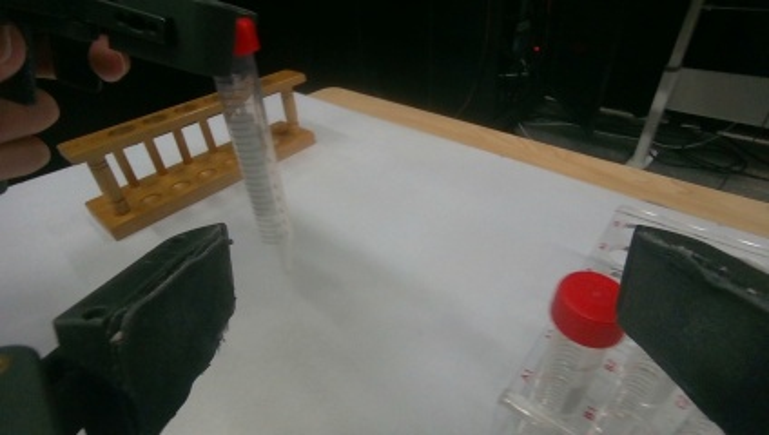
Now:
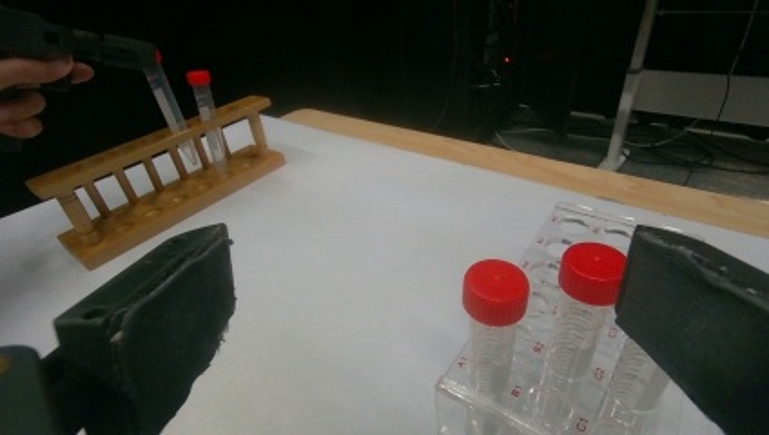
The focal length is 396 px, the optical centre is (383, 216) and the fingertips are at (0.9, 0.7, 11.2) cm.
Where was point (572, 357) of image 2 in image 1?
[651, 381]
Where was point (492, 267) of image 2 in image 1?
[590, 282]
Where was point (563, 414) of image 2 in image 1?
out of view
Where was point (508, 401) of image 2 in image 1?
[578, 422]
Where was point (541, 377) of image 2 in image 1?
[614, 399]
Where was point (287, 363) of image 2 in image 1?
[316, 356]
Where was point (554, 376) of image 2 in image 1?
[627, 398]
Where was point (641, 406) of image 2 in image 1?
out of view
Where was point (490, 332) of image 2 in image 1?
[567, 348]
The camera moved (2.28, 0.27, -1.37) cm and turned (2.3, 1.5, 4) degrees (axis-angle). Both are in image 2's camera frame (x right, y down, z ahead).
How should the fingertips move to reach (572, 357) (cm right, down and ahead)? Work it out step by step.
In image 1: (651, 381)
Lens distortion: small
Without the rotation = (651, 381) rotated by (-2.3, -1.5, -4) degrees = (652, 378)
Disparity in x = 652 − 572 = 80 px
Pixels from centre = 652 − 383 = 269 px
Depth = (focal length × move right − pixels from centre × move ahead) / disparity = (396 × 2.28 − 269 × (-1.37)) / 80 = (902.88 − (-368.53)) / 80 = 1271.41 / 80 = 15.9 cm
Right of the camera = (x − centre x) × depth / focal length = (572 − 383) × 15.9 / 396 = 7.6 cm
Down from the camera = (y − centre y) × depth / focal length = (357 − 216) × 15.9 / 396 = 5.7 cm
Offset = (right, down, depth) − fingertips = (7.6, 5.7, 15.9) − (0.9, 0.7, 11.2) = (6.7, 5.0, 4.7) cm
Would closing now pinch that exact spot? no
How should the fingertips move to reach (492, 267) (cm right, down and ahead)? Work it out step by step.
In image 1: (590, 282)
Lens distortion: small
Without the rotation = (590, 282) rotated by (-2.3, -1.5, -4) degrees = (583, 283)
Disparity in x = 583 − 492 = 91 px
Pixels from centre = 583 − 383 = 200 px
Depth = (focal length × move right − pixels from centre × move ahead) / disparity = (396 × 2.28 − 200 × (-1.37)) / 91 = (902.88 − (-274)) / 91 = 1176.88 / 91 = 12.9 cm
Right of the camera = (x − centre x) × depth / focal length = (492 − 383) × 12.9 / 396 = 3.6 cm
Down from the camera = (y − centre y) × depth / focal length = (267 − 216) × 12.9 / 396 = 1.7 cm
Offset = (right, down, depth) − fingertips = (3.6, 1.7, 12.9) − (0.9, 0.7, 11.2) = (2.7, 1.0, 1.7) cm
Would closing now pinch that exact spot? maybe
